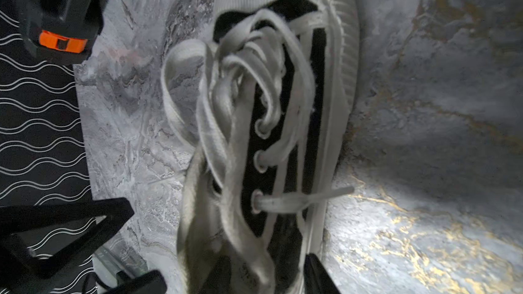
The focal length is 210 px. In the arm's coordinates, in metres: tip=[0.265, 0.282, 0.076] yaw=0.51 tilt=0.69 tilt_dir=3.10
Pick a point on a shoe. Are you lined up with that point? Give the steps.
Shoe: at (260, 72)
Going straight down, the gripper lands at: (316, 221)
Error right in the picture ≈ -0.009 m
Error up in the picture ≈ 0.082 m
Picture right, in the arm's axes = (cos(yaw), sin(yaw)) = (cos(0.51), sin(0.51)) = (0.873, 0.488)
Picture up, in the arm's axes = (-sin(yaw), cos(yaw)) = (-0.488, 0.873)
Move = error right × picture right + error up × picture up = -0.009 × (0.873, 0.488) + 0.082 × (-0.488, 0.873) = (-0.048, 0.067) m
Target = tip + move = (0.265, 0.282) + (-0.048, 0.067) = (0.217, 0.349) m
Length of the move = √((-0.048)² + 0.067²) = 0.082 m
Lined up (within 0.02 m)? 0.082 ≥ 0.02, so no
